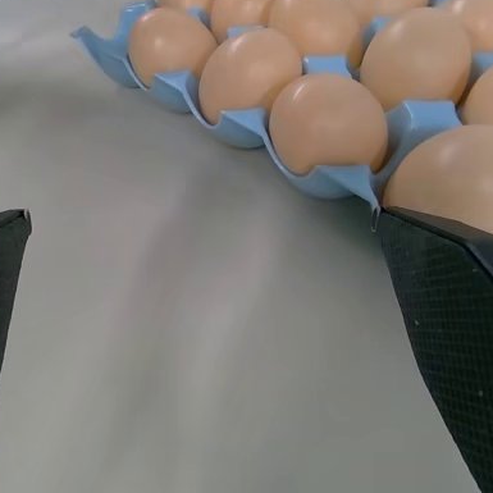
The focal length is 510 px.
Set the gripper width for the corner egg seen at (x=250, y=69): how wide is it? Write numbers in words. four centimetres
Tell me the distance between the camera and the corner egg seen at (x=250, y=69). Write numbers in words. twenty centimetres
